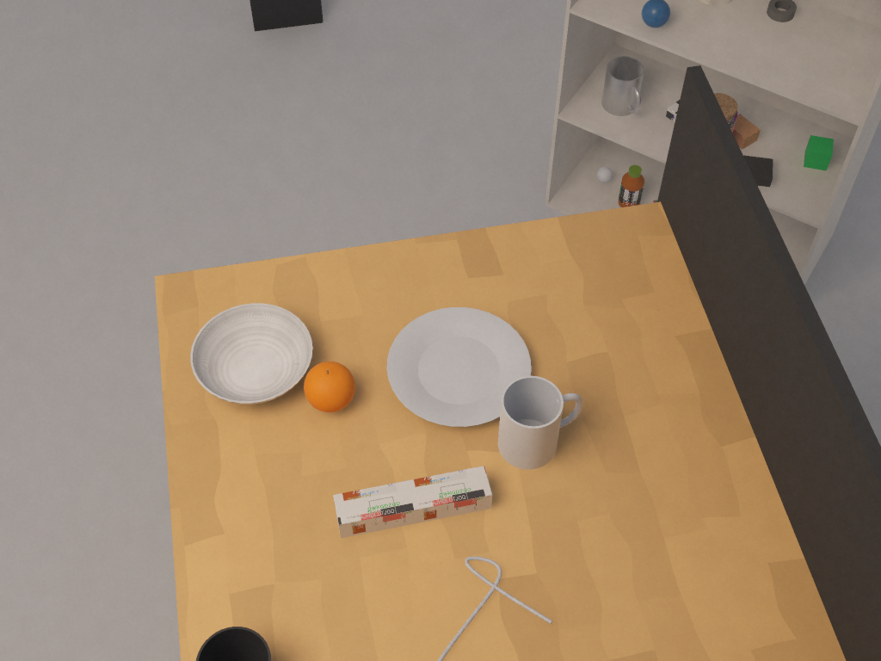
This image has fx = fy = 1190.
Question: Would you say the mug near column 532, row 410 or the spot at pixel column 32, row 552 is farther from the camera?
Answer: The spot at pixel column 32, row 552.

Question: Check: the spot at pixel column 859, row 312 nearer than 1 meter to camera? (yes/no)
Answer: No.

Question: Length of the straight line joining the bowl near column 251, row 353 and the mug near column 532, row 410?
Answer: 0.41 meters.

